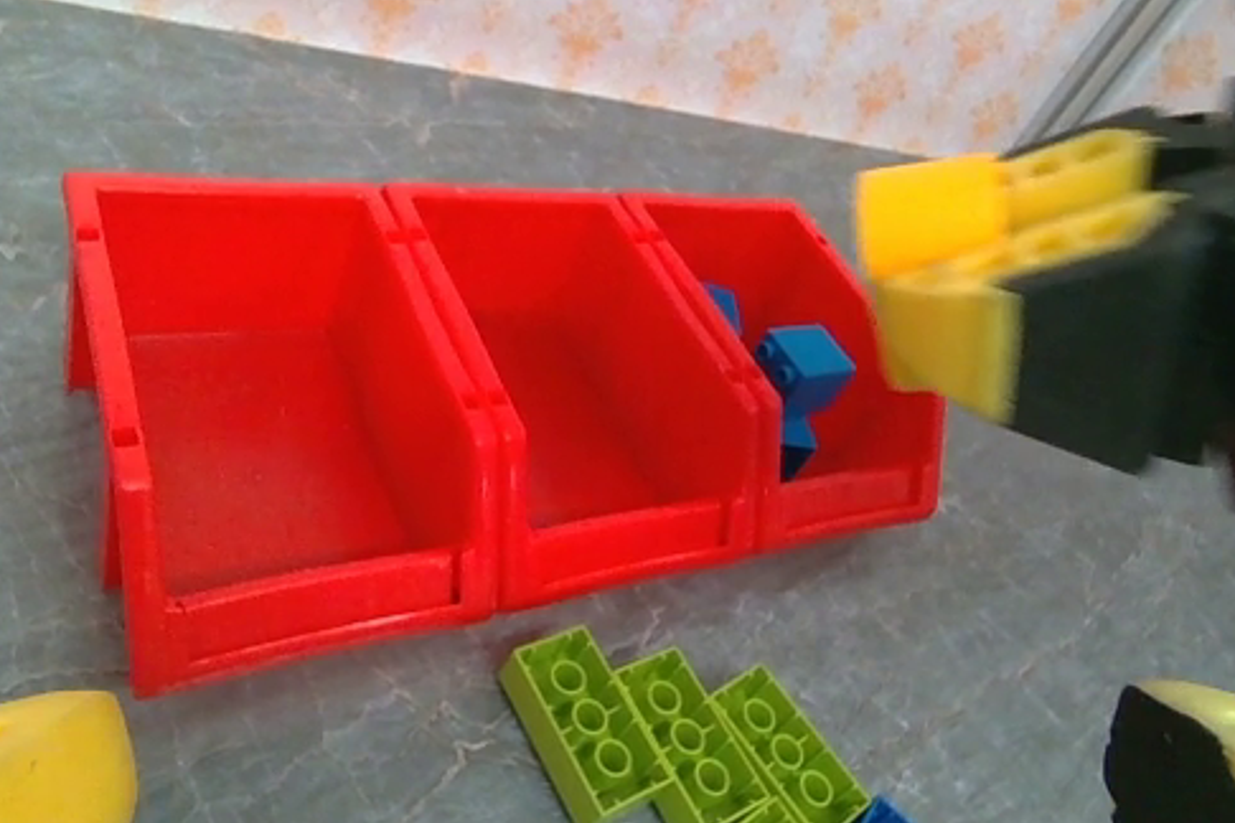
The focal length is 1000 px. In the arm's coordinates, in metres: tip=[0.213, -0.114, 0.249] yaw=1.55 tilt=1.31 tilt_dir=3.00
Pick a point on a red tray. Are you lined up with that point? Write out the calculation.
Red tray: pixel (405, 410)
Where the gripper would land if it went straight down: below the picture
Error right in the picture: about -0.003 m
Error up in the picture: about 0.231 m
Picture right, in the arm's axes = (cos(yaw), sin(yaw)) = (cos(1.55), sin(1.55)) = (0.021, 1.000)
Picture up, in the arm's axes = (-sin(yaw), cos(yaw)) = (-1.000, 0.021)
Move = error right * picture right + error up * picture up = -0.003 * (0.021, 1.000) + 0.231 * (-1.000, 0.021) = (-0.231, 0.002) m
New position = tip + move = (0.213, -0.114) + (-0.231, 0.002) = (-0.018, -0.112) m
Length of the move = sqrt((-0.231)^2 + 0.002^2) = 0.231 m
Lined up (within 0.02 m)? 0.231 >= 0.02, so no
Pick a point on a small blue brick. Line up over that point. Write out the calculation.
Small blue brick: pixel (801, 359)
Where the gripper would land if it went straight down: below the picture
Error right in the picture: about 0.169 m
Error up in the picture: about 0.307 m
Picture right, in the arm's axes = (cos(yaw), sin(yaw)) = (cos(1.55), sin(1.55)) = (0.021, 1.000)
Picture up, in the arm's axes = (-sin(yaw), cos(yaw)) = (-1.000, 0.021)
Move = error right * picture right + error up * picture up = 0.169 * (0.021, 1.000) + 0.307 * (-1.000, 0.021) = (-0.303, 0.175) m
New position = tip + move = (0.213, -0.114) + (-0.303, 0.175) = (-0.090, 0.061) m
Length of the move = sqrt((-0.303)^2 + 0.175^2) = 0.350 m
Lined up before the move (within 0.02 m)? 0.350 >= 0.02, so no
